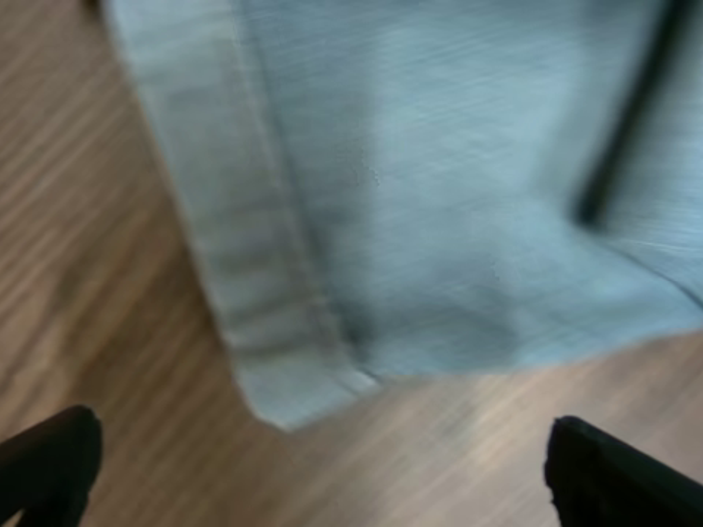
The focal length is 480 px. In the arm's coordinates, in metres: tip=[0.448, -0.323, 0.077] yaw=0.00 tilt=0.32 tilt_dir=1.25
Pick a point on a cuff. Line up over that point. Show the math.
Cuff: at (280, 322)
Spot straight below the gripper: (301, 323)
Gap right in the picture ≈ -0.008 m
Gap up in the picture ≈ 0.001 m
Picture right, in the arm's axes = (cos(yaw), sin(yaw)) = (cos(0.00), sin(0.00)) = (1.000, 0.000)
Picture up, in the arm's axes = (-sin(yaw), cos(yaw)) = (0.000, 1.000)
Move = gap right × picture right + gap up × picture up = -0.008 × (1.000, 0.000) + 0.001 × (0.000, 1.000) = (-0.008, 0.001) m
New position = tip + move = (0.448, -0.323) + (-0.008, 0.001) = (0.440, -0.322) m
Length of the move = √((-0.008)² + 0.001²) = 0.008 m
Lined up before the move (within 0.02 m)? 0.008 < 0.02, so yes
